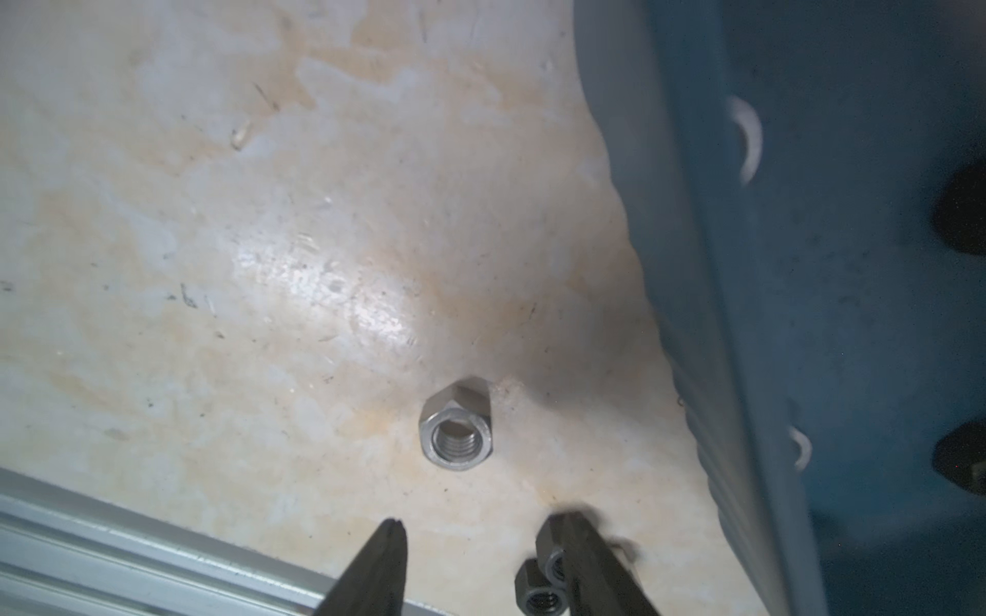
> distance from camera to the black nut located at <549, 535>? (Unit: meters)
0.139 meters
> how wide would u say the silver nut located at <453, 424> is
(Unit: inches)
0.9 inches
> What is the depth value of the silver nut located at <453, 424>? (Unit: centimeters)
12.2 centimeters
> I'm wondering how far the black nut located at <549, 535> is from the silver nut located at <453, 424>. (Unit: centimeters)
6.1 centimeters
